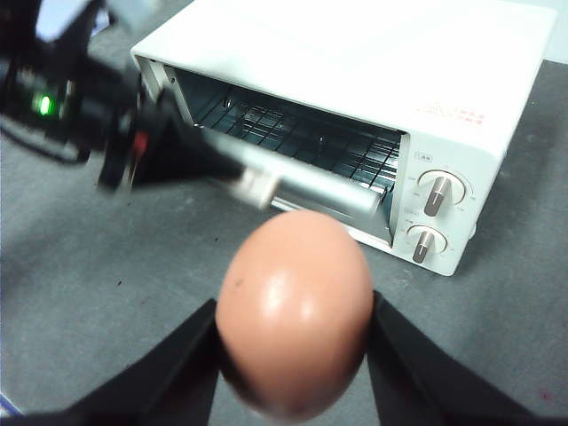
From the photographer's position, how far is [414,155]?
0.31 metres

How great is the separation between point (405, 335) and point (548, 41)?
1.188 feet

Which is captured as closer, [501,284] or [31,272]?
[501,284]

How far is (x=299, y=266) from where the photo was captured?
9.9cm

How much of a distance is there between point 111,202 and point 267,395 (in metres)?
0.52

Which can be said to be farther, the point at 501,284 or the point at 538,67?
the point at 501,284

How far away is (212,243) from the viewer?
19.54 inches

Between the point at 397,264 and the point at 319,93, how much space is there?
22.2cm

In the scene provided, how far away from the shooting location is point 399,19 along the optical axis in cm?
38.4

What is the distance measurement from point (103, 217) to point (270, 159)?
0.32m

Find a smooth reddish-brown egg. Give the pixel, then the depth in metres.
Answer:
[293,311], 0.094 metres

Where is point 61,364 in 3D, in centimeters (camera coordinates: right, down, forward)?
(-24.0, 16.0, 42.1)

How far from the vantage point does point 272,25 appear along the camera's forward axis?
0.40 m

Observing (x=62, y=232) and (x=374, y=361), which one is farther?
(x=62, y=232)

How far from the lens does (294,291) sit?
0.314 feet

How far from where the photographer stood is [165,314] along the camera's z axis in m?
0.44

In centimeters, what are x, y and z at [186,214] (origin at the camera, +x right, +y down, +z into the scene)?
(-13.8, 0.4, 52.9)

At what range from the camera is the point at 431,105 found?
1.001ft
